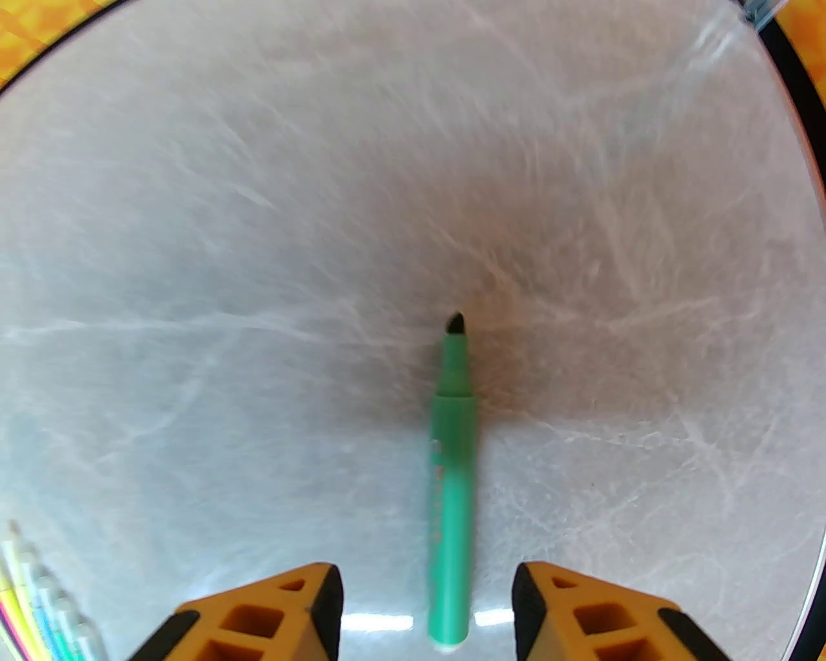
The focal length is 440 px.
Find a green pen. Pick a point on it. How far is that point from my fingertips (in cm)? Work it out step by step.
Where the fingertips would meet: pixel (426, 571), depth ≈ 9.0 cm
Green pen: pixel (452, 465), depth ≈ 13.1 cm
Ahead = object depth − fingertip depth = 13.1 − 9.0 = 4.1 cm
Right of the fingertips ≈ 0.9 cm
Down from the fingertips ≈ -1.5 cm
Straight-line distance = √(ahead² + right² + down²) = √(4.1² + 0.9² + (-1.5)²) = 4.5 cm
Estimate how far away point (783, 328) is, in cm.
14.1
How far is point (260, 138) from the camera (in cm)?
14.8
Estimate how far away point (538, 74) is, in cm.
14.6
